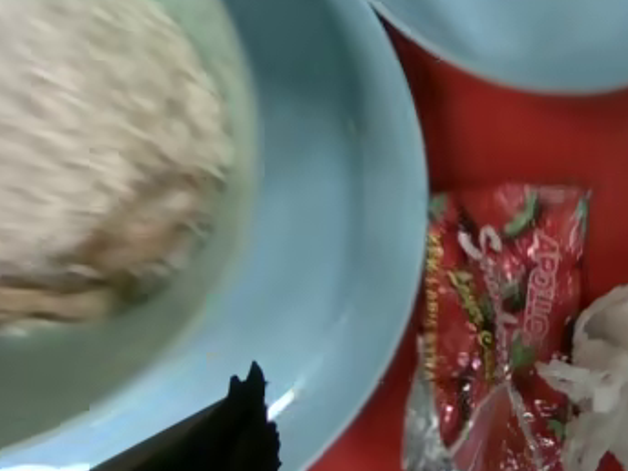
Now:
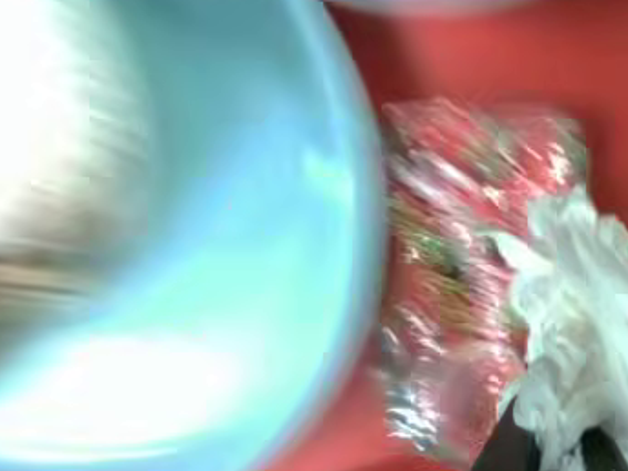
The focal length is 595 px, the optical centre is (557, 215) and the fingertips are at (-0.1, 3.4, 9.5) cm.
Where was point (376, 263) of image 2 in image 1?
[417, 295]
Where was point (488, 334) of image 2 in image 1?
[500, 378]
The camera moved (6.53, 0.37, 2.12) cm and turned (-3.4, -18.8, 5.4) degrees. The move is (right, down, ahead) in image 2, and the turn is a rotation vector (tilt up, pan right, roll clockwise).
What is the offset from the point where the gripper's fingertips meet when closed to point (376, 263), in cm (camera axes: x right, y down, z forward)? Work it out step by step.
In image 1: (417, 295)
Lens distortion: small
Corrected for the turn = (417, 295) rotated by (3.4, 18.8, -5.4) degrees = (621, 261)
Parallax in x = 621 - 376 = 245 px
Pixels from centre = 621 - 557 = 64 px
Depth = (focal length · move right - pixels from centre · move ahead) / parallax = (595 · 6.53 - 64 · 2.12) / 245 = (3885.35 - 135.68) / 245 = 3749.67 / 245 = 15.3 cm
Right of the camera = (x - centre x) · depth / focal length = (376 - 557) · 15.3 / 595 = -4.7 cm
Down from the camera = (y - centre y) · depth / focal length = (263 - 215) · 15.3 / 595 = 1.2 cm
From the fingertips = (right, down, depth) - fingertips = (-4.7, 1.2, 15.3) - (-0.1, 3.4, 9.5) = (-4.6, -2.2, 5.8) cm
Between the fingers? no
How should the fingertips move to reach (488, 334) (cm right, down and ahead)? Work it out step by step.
In image 1: (500, 378)
Lens distortion: small
Corrected for the turn = (500, 378) rotated by (3.4, 18.8, -5.4) degrees = (712, 340)
Parallax in x = 712 - 488 = 224 px
Pixels from centre = 712 - 557 = 155 px
Depth = (focal length · move right - pixels from centre · move ahead) / parallax = (595 · 6.53 - 155 · 2.12) / 224 = (3885.35 - 328.6) / 224 = 3556.75 / 224 = 15.9 cm
Right of the camera = (x - centre x) · depth / focal length = (488 - 557) · 15.9 / 595 = -1.8 cm
Down from the camera = (y - centre y) · depth / focal length = (334 - 215) · 15.9 / 595 = 3.2 cm
From the fingertips = (right, down, depth) - fingertips = (-1.8, 3.2, 15.9) - (-0.1, 3.4, 9.5) = (-1.7, -0.2, 6.4) cm
Between the fingers? no
